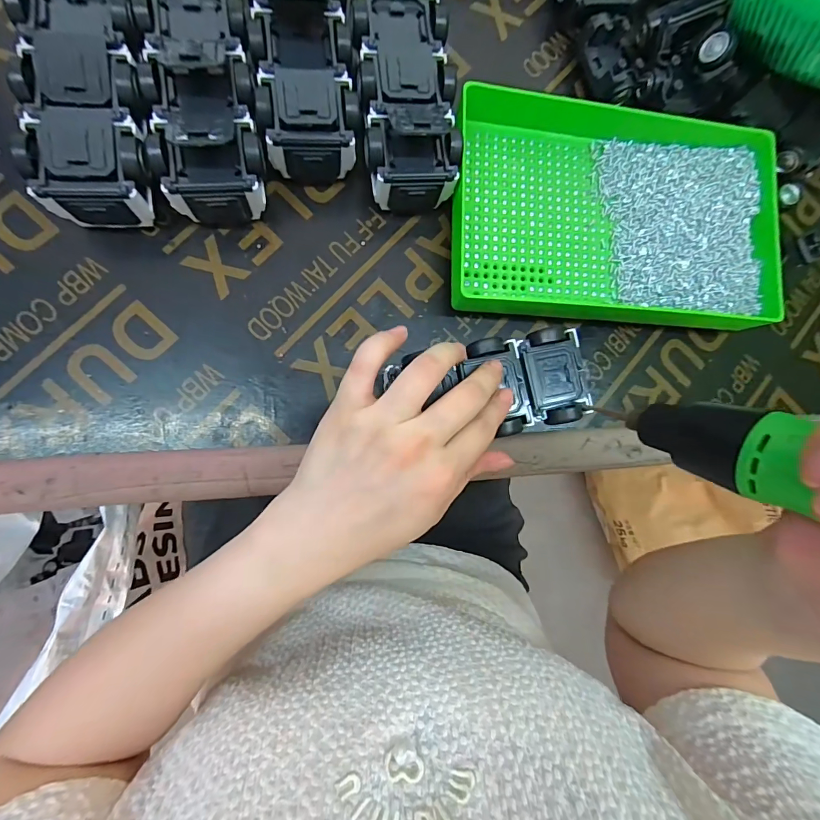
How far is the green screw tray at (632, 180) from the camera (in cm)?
30.5
